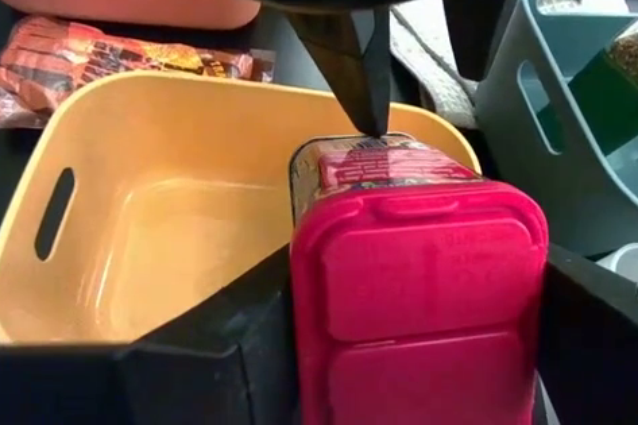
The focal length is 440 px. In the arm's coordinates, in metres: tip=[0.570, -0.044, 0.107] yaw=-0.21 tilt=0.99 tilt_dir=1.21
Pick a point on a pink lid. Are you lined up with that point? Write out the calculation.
Pink lid: at (414, 275)
Spot straight below the gripper: (409, 257)
Offset right in the image: about -0.010 m
Offset up in the image: about -0.017 m
Image right, in the arm's axes = (cos(yaw), sin(yaw)) = (cos(-0.21), sin(-0.21)) = (0.978, -0.208)
Image up, in the arm's axes = (-sin(yaw), cos(yaw)) = (0.208, 0.978)
Move = offset right * image right + offset up * image up = -0.010 * (0.978, -0.208) + (-0.017) * (0.208, 0.978) = (-0.013, -0.015) m
Goal = tip + move = (0.570, -0.044) + (-0.013, -0.015) = (0.557, -0.059) m
Length of the move = sqrt((-0.013)^2 + (-0.015)^2) = 0.01985 m
Lined up (within 0.02 m)? 0.01985 < 0.02, so yes
